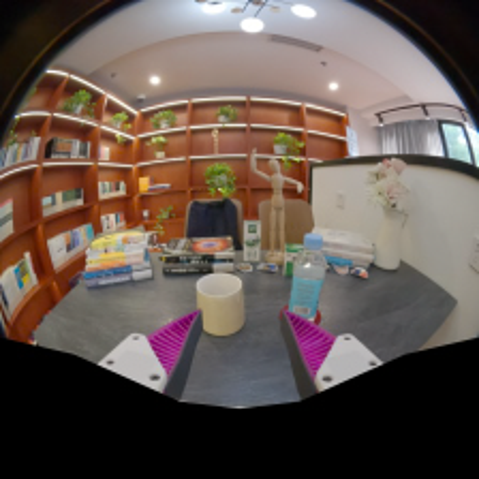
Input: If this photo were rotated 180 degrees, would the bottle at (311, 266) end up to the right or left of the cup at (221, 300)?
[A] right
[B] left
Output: [B]
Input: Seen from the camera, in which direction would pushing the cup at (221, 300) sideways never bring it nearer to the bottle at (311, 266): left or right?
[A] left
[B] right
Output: [A]
